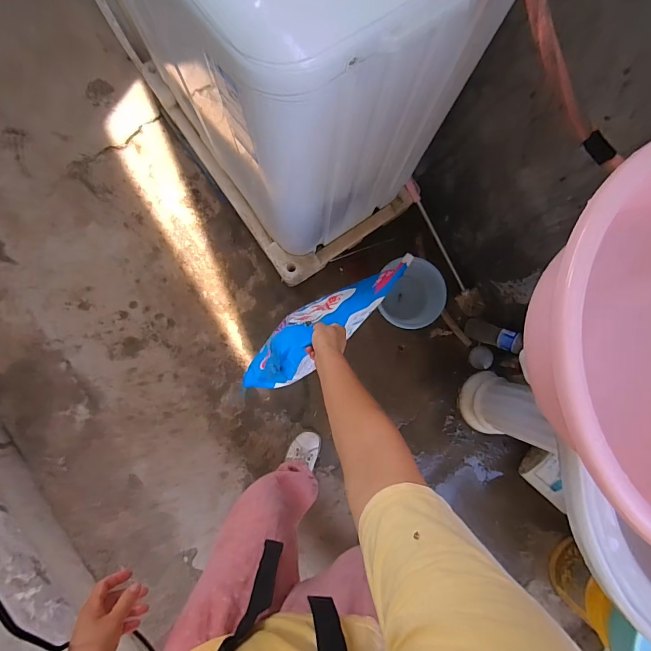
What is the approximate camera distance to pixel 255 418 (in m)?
1.183

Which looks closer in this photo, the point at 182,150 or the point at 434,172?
the point at 434,172

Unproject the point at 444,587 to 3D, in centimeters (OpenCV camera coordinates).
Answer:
(6.5, 14.3, 21.0)

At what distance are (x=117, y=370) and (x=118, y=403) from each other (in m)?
0.098

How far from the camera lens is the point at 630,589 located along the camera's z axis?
46.8 centimetres

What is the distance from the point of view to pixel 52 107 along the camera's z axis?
136.5 cm

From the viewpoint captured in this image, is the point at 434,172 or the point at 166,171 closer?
the point at 434,172

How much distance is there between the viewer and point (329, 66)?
0.419m

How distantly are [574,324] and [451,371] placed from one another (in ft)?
3.140

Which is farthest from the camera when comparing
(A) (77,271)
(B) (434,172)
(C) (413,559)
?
(A) (77,271)

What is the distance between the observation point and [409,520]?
272 millimetres

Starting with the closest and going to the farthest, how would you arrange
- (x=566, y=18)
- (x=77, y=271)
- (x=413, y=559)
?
(x=413, y=559)
(x=566, y=18)
(x=77, y=271)

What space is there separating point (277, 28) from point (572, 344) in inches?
16.63

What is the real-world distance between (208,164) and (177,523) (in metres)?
1.088

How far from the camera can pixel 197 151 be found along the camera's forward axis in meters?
1.191

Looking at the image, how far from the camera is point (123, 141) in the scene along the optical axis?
4.023 ft

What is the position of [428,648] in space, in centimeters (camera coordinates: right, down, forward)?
(5.1, 16.0, 18.9)

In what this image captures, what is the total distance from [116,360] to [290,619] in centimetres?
94.6

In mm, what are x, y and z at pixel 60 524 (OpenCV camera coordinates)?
(-778, 586, 1128)

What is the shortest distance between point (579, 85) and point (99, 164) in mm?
1281

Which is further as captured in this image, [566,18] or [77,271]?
[77,271]

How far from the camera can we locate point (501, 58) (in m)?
0.679

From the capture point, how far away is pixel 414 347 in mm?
1236
